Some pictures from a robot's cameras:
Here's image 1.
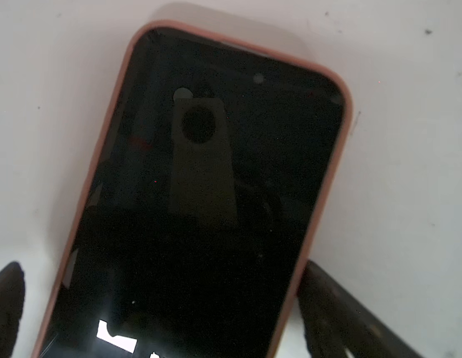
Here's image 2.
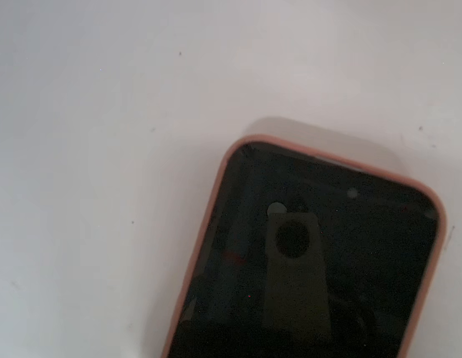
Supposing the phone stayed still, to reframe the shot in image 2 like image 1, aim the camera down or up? down
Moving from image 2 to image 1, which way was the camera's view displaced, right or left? right
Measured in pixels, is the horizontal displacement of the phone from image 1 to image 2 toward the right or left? right
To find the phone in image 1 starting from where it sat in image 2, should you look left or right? left
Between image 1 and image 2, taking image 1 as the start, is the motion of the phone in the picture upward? no
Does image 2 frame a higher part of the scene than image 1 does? yes
